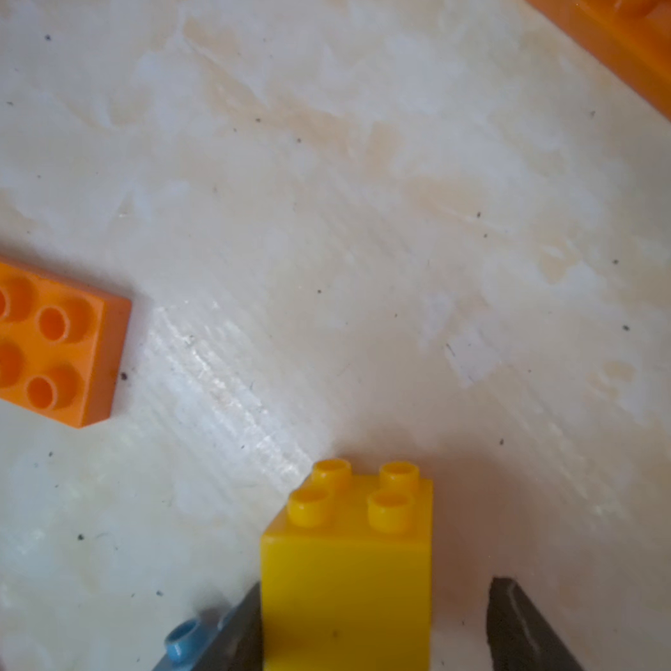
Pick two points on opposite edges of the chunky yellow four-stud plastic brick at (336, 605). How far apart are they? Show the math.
Real size ≈ 3.1 cm
Opposite edges: (261, 604), (431, 608)
Size in the image = √((431 − 261)² + (608 − 604)²) = 170 px
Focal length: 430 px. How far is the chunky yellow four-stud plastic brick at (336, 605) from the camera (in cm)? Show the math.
Distance = focal length × real size ÷ size in the image = 430 × 3.1 ÷ 170 = 7.8 cm
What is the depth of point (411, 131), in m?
0.100
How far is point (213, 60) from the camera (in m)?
0.104
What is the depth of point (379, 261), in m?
0.104
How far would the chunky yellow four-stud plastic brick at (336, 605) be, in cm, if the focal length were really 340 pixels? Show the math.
Distance = focal length × real size ÷ size in the image = 340 × 3.1 ÷ 170 = 6.2 cm
